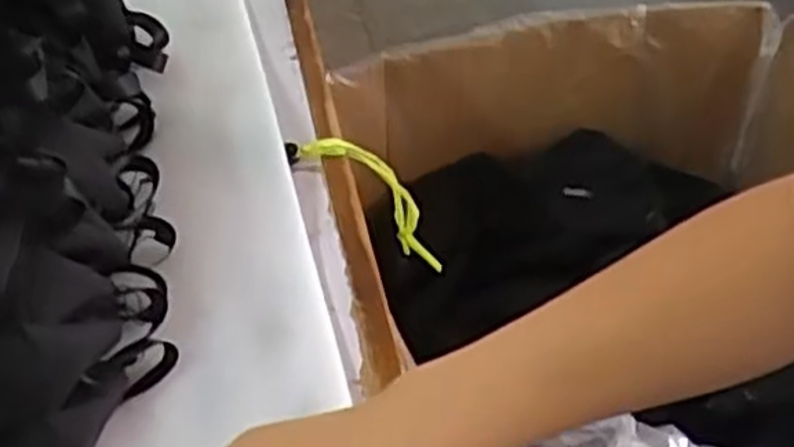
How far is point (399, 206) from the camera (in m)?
0.681
